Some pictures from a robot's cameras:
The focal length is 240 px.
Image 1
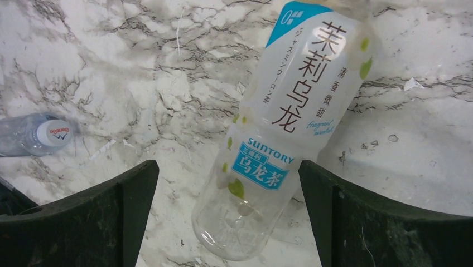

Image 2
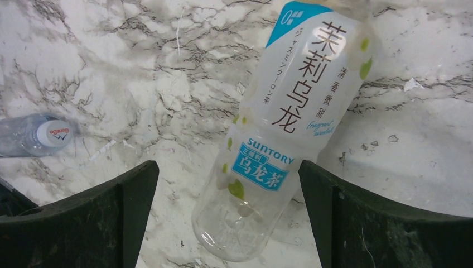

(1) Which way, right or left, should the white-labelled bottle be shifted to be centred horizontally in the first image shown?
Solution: right
